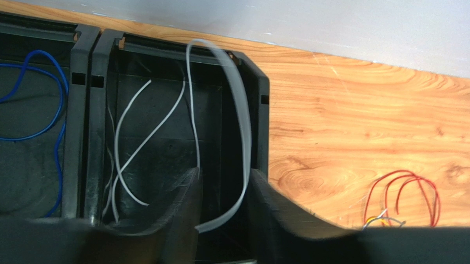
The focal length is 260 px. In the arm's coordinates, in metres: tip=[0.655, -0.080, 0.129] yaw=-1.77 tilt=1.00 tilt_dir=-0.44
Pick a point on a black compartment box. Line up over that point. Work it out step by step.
Black compartment box: at (13, 175)
Going straight down, the gripper lands at: (188, 170)
Offset right in the image: about -0.138 m
Offset up in the image: about -0.003 m
Image right, in the arm's axes = (cos(yaw), sin(yaw)) = (cos(-1.77), sin(-1.77)) = (-0.198, -0.980)
Image up, in the arm's axes = (-sin(yaw), cos(yaw)) = (0.980, -0.198)
Move = offset right * image right + offset up * image up = -0.138 * (-0.198, -0.980) + (-0.003) * (0.980, -0.198) = (0.024, 0.136) m
Target = tip + move = (0.655, -0.080) + (0.024, 0.136) = (0.679, 0.056) m
Length of the move = sqrt(0.024^2 + 0.136^2) = 0.138 m
Lined up before the move (within 0.02 m)? 0.138 >= 0.02, so no
